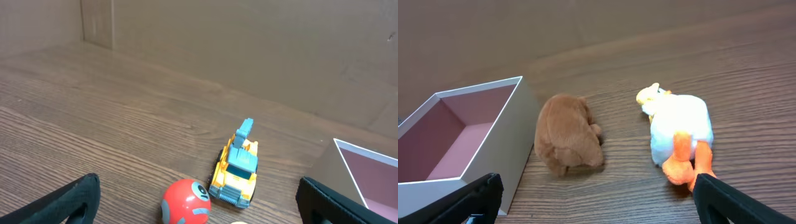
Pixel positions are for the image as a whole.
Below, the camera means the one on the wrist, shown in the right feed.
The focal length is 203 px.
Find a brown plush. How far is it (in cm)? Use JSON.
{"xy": [568, 134], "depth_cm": 24.7}
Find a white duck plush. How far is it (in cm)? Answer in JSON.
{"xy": [679, 130], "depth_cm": 21.3}
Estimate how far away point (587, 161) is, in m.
0.263
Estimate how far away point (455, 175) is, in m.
0.330
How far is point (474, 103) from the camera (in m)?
0.383
